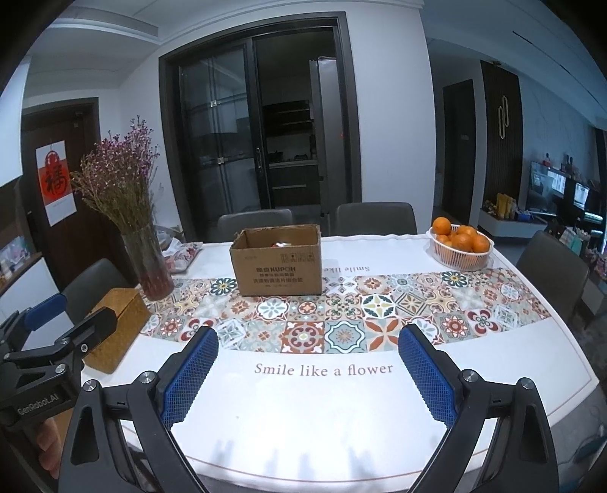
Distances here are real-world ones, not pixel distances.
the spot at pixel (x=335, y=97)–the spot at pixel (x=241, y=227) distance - 135.3 centimetres
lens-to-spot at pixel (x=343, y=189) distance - 189.1 centimetres
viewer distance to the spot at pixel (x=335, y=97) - 151.4 centimetres
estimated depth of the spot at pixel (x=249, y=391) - 38.9 centimetres
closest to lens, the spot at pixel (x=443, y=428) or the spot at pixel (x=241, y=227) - the spot at pixel (x=443, y=428)
